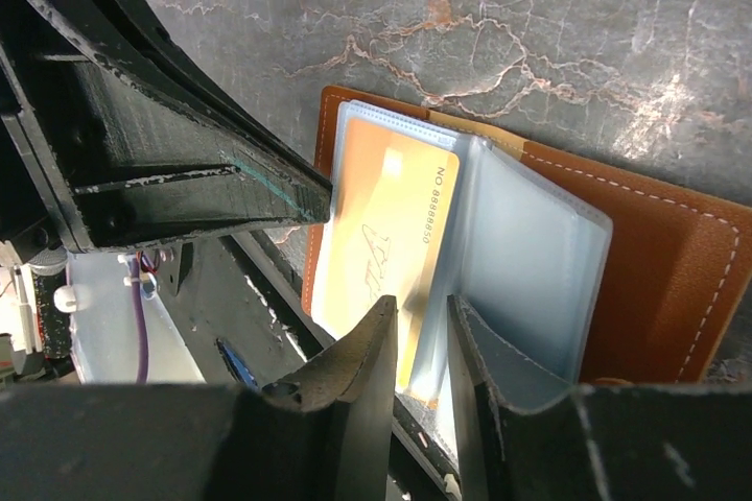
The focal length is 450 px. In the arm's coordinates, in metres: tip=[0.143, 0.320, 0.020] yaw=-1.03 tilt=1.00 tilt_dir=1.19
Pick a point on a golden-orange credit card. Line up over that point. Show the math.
Golden-orange credit card: pixel (383, 232)
Where the gripper would land: (430, 301)
Error right in the image ≈ -0.024 m
Error up in the image ≈ 0.022 m
Image right, in the arm's axes = (cos(yaw), sin(yaw)) = (cos(-1.03), sin(-1.03)) = (0.515, -0.857)
Image up, in the arm's axes = (-sin(yaw), cos(yaw)) = (0.857, 0.515)
Move = error right × image right + error up × image up = -0.024 × (0.515, -0.857) + 0.022 × (0.857, 0.515) = (0.006, 0.032) m
Target = tip + move = (0.143, 0.320) + (0.006, 0.032) = (0.149, 0.352) m
Distance to move = √(0.006² + 0.032²) = 0.033 m
Lined up before moving (within 0.02 m)? 0.033 ≥ 0.02, so no
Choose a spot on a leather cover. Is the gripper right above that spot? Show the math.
Leather cover: pixel (687, 245)
Where the gripper would land: (430, 301)
Error right in the image ≈ 0.075 m
Error up in the image ≈ 0.025 m
Image right, in the arm's axes = (cos(yaw), sin(yaw)) = (cos(-1.03), sin(-1.03)) = (0.515, -0.857)
Image up, in the arm's axes = (-sin(yaw), cos(yaw)) = (0.857, 0.515)
Move = error right × image right + error up × image up = 0.075 × (0.515, -0.857) + 0.025 × (0.857, 0.515) = (0.060, -0.051) m
Target = tip + move = (0.143, 0.320) + (0.060, -0.051) = (0.203, 0.269) m
Distance to move = √(0.060² + (-0.051)²) = 0.079 m
Lined up (within 0.02 m)? 0.079 ≥ 0.02, so no
